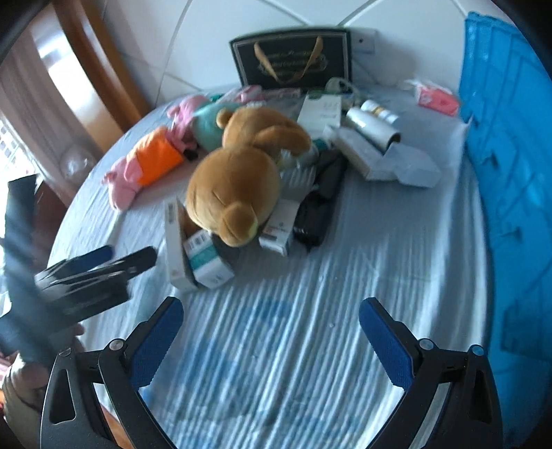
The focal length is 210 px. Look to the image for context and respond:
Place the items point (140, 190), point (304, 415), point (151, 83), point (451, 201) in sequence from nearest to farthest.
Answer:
point (304, 415)
point (451, 201)
point (140, 190)
point (151, 83)

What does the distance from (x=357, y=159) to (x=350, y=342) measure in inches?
8.79

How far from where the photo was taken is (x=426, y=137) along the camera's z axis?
320 mm

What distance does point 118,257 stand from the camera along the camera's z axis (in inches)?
11.60

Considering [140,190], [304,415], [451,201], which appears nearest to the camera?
[304,415]

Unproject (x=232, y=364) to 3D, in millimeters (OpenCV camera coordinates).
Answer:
(-46, 148, 189)

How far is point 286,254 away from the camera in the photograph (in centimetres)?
24.2

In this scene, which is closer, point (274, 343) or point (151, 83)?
point (274, 343)

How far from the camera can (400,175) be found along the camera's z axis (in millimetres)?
247

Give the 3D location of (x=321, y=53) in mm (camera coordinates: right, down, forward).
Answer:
(102, -381, 357)

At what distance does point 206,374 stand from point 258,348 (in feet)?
0.233

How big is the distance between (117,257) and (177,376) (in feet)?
0.754

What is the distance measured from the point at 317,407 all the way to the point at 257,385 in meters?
0.067

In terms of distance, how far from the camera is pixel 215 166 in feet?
0.668

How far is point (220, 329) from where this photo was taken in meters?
0.212

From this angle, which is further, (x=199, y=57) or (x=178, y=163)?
(x=199, y=57)

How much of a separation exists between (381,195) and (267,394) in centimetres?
28.1

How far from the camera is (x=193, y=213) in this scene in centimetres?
22.0

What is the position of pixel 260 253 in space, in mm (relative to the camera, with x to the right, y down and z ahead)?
(-18, 35, 253)

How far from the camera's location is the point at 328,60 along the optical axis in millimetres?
371

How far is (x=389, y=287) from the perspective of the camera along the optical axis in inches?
8.02

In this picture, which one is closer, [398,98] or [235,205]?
[235,205]
